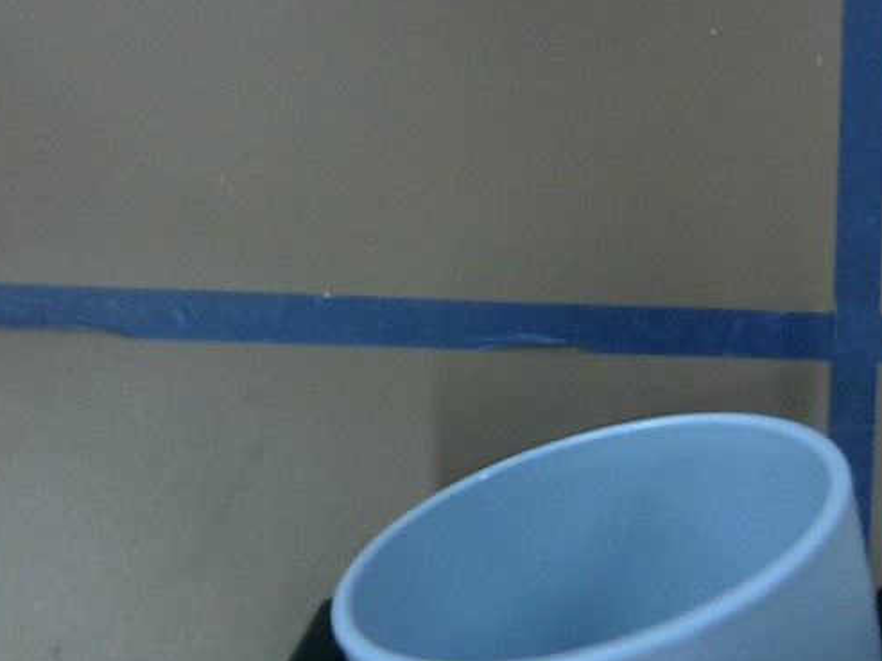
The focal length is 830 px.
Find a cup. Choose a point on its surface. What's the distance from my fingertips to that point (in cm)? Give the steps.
Where the fingertips would meet: pixel (615, 609), depth ≈ 16.0 cm
Cup: pixel (644, 579), depth ≈ 15.5 cm
Ahead = object depth - fingertip depth = 15.5 - 16.0 = -0.5 cm
Right of the fingertips ≈ 0.5 cm
Down from the fingertips ≈ -0.7 cm
Total distance = sqrt(ahead^2 + right^2 + down^2) = sqrt((-0.5)^2 + 0.5^2 + (-0.7)^2) = 1.0 cm
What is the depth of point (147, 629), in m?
0.16
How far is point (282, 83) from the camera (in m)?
0.16
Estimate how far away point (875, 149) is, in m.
0.17
